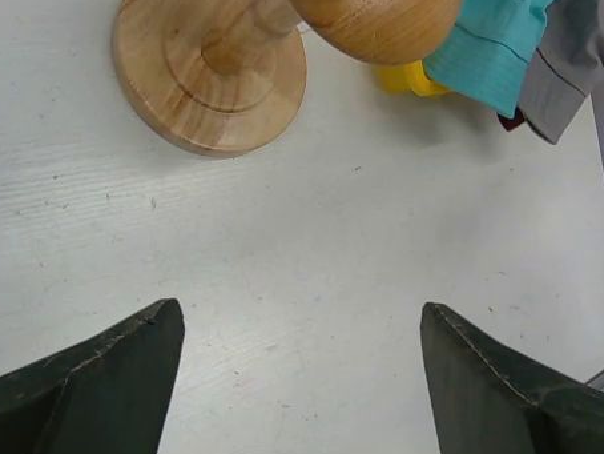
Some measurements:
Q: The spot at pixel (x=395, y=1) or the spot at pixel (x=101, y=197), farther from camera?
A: the spot at pixel (x=101, y=197)
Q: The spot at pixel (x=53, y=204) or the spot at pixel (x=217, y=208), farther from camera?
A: the spot at pixel (x=217, y=208)
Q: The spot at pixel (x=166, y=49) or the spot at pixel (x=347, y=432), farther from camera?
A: the spot at pixel (x=347, y=432)
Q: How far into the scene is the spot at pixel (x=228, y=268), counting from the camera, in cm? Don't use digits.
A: forty-three centimetres
